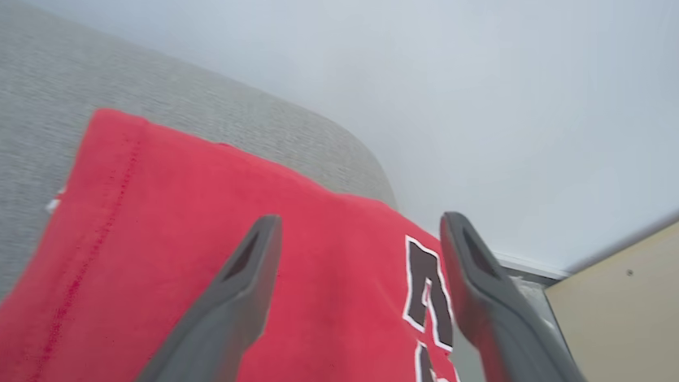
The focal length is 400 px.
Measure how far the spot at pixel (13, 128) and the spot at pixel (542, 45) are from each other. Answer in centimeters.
approx. 45.3 centimeters
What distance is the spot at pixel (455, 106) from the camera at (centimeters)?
approx. 47.8 centimeters
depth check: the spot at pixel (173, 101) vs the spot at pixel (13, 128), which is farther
the spot at pixel (173, 101)
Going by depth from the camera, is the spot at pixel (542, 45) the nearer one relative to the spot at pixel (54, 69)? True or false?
false
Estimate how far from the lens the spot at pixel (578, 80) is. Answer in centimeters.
approx. 45.5 centimeters
